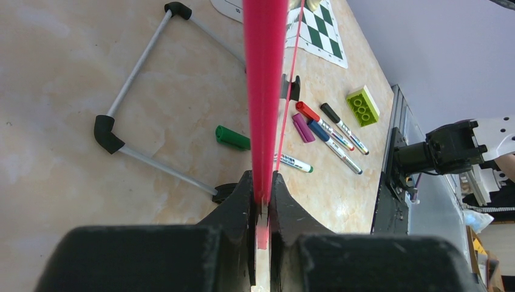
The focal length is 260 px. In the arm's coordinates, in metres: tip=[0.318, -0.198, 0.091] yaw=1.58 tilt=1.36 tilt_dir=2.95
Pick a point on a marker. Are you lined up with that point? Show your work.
Marker: at (313, 126)
Where the gripper would land, going straight down: (190, 202)
Offset right in the image ≈ 0.165 m
Offset up in the image ≈ 0.124 m
Image right, in the arm's axes = (cos(yaw), sin(yaw)) = (cos(1.58), sin(1.58)) = (-0.009, 1.000)
Image up, in the arm's axes = (-sin(yaw), cos(yaw)) = (-1.000, -0.009)
Move = offset right * image right + offset up * image up = 0.165 * (-0.009, 1.000) + 0.124 * (-1.000, -0.009) = (-0.125, 0.164) m
Goal = tip + move = (0.318, -0.198) + (-0.125, 0.164) = (0.193, -0.034) m
Length of the move = sqrt((-0.125)^2 + 0.164^2) = 0.206 m
Lined up (within 0.02 m)? 0.206 >= 0.02, so no
